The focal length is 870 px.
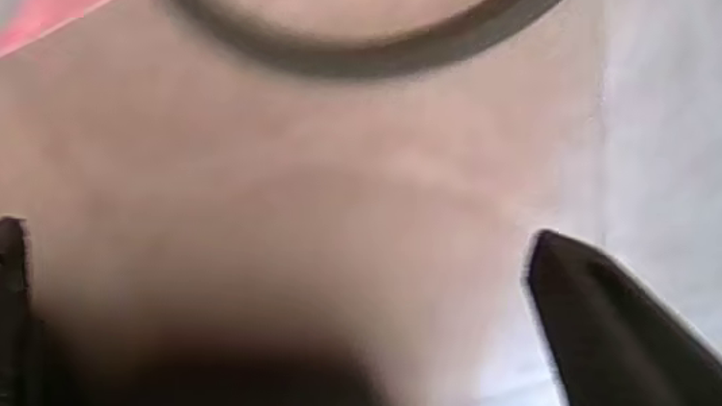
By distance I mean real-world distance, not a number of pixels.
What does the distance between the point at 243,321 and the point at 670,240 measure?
0.30 meters

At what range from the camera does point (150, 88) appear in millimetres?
460

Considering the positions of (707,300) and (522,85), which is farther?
(707,300)

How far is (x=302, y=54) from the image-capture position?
47.2 centimetres

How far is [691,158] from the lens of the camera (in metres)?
0.60

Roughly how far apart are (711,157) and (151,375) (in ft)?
1.31

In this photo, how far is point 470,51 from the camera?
0.49 m

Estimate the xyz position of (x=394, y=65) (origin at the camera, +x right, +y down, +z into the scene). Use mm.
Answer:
(15, -73, 488)

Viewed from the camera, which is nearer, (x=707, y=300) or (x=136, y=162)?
(x=136, y=162)

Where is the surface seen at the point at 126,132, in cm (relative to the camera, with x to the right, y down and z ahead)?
(-13.1, -3.9, 47.4)

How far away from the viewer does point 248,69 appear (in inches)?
18.48

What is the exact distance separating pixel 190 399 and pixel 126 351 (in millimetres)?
65

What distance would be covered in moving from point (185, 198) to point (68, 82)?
105 millimetres

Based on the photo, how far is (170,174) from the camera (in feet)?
1.64

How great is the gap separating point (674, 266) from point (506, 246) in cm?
14.1

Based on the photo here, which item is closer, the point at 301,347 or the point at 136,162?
the point at 136,162

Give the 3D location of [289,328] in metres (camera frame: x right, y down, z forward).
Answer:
(-0.053, 0.089, 0.618)

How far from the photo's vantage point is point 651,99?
22.01 inches

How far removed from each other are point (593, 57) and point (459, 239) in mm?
144

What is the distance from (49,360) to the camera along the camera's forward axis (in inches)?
22.36

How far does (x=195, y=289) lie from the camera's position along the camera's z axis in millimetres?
568
